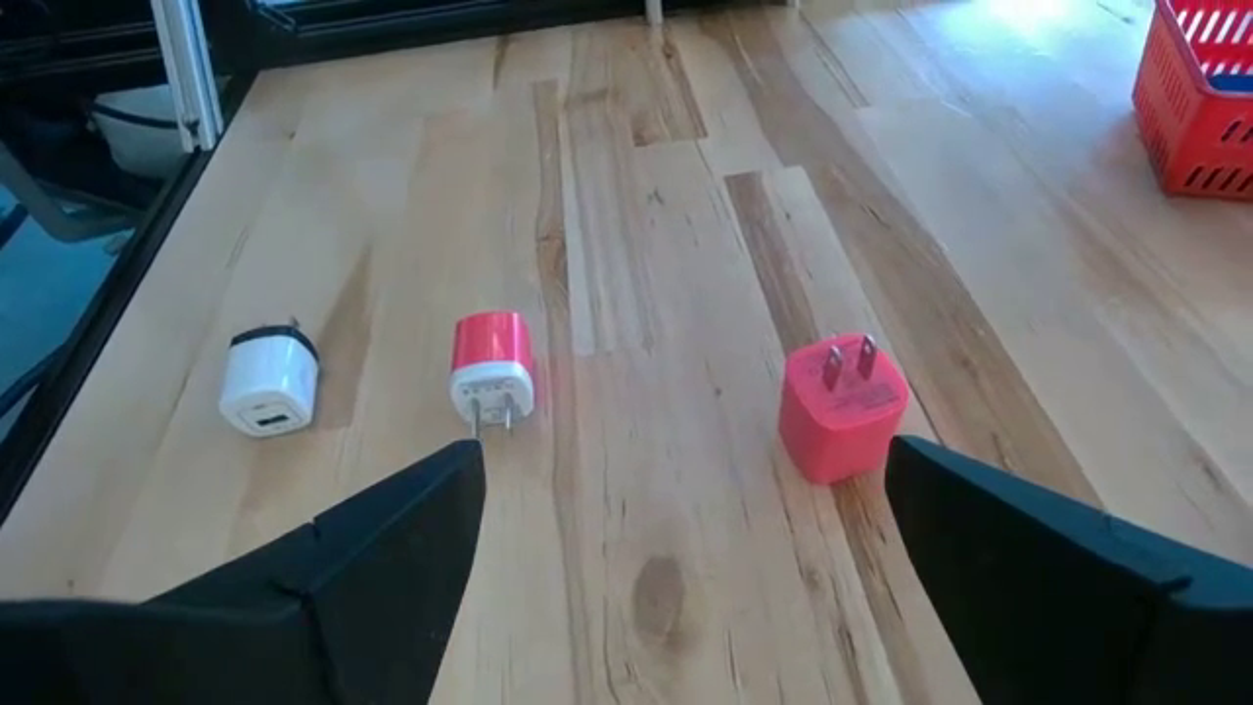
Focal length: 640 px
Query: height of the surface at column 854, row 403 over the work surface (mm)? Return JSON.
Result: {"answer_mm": 38}
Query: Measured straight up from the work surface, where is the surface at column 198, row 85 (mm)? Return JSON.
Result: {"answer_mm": 28}
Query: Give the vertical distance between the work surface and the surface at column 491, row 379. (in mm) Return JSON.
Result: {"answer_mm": 28}
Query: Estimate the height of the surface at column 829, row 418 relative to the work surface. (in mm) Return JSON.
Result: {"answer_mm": 37}
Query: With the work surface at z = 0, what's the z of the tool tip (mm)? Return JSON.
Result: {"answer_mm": 113}
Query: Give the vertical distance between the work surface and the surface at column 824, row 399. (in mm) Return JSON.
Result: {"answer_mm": 38}
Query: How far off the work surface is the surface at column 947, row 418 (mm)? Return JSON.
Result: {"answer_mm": 0}
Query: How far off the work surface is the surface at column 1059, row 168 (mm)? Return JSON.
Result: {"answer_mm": 0}
